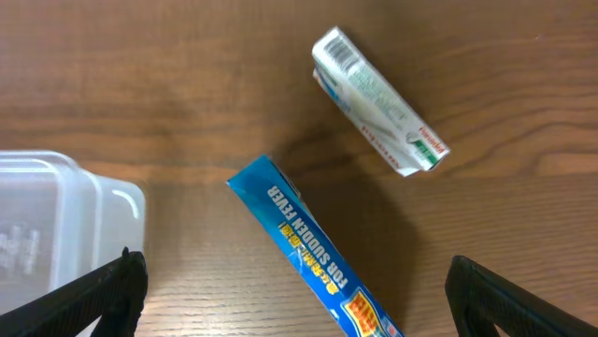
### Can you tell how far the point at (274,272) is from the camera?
It's 24.6 centimetres away.

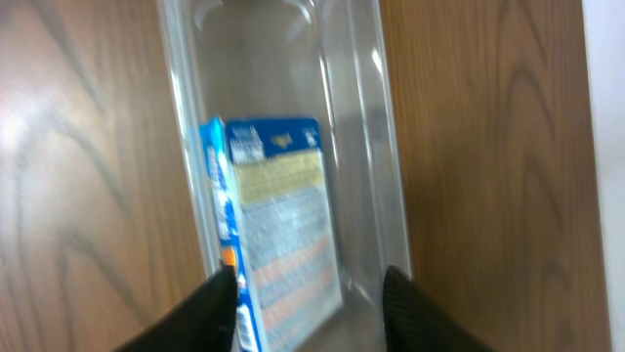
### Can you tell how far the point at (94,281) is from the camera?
It's 25.9 centimetres away.

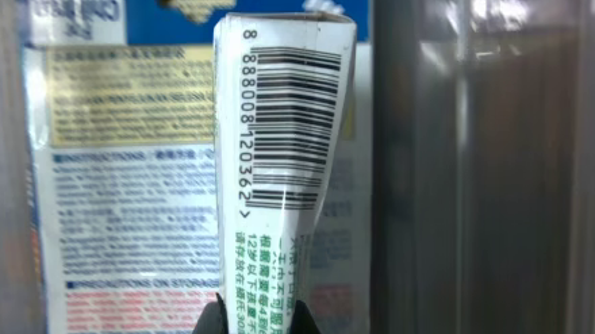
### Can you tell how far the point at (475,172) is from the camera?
It's 17.3 centimetres away.

